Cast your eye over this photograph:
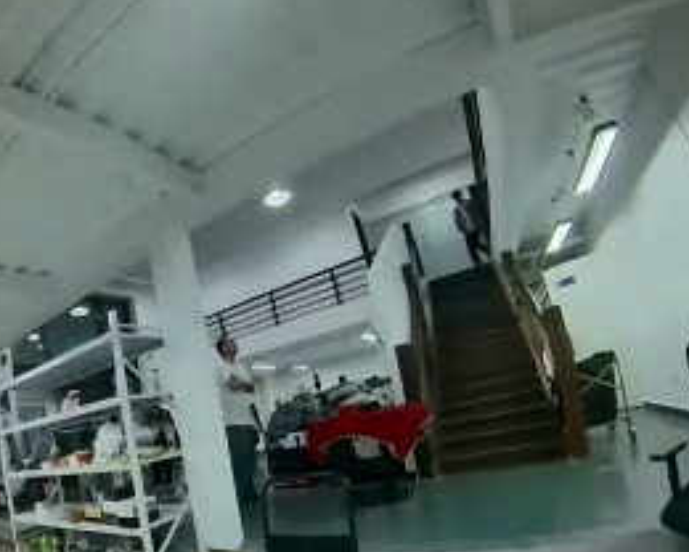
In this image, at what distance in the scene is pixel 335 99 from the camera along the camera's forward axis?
2.456 metres

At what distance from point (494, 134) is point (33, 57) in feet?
10.098

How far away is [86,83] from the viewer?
165.7 cm

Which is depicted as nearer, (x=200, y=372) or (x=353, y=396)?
(x=200, y=372)

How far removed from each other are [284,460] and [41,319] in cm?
321.6

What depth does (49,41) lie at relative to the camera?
1361 mm

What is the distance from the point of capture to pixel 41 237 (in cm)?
257.9

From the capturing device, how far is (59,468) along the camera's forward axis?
2.159 metres

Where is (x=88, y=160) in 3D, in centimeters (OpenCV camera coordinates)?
(-147.6, -78.9, 214.0)

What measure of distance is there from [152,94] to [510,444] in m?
4.023

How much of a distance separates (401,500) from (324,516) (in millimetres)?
637

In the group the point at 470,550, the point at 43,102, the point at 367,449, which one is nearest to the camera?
the point at 43,102

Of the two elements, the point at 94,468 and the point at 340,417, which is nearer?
the point at 94,468

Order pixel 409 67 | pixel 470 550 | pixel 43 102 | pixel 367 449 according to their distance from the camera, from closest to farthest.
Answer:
1. pixel 43 102
2. pixel 470 550
3. pixel 409 67
4. pixel 367 449

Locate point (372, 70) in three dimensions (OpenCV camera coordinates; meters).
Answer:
(0.210, -1.174, 2.392)

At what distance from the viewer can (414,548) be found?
2.000 metres

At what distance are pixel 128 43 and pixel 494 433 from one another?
14.031 ft

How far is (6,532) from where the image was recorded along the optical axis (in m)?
2.881

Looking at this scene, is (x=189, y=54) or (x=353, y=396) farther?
(x=353, y=396)

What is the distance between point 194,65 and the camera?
1883mm

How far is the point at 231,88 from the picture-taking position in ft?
7.001

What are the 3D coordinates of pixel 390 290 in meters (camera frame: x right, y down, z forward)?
(0.539, 0.162, 4.927)

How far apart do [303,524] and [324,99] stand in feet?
9.633
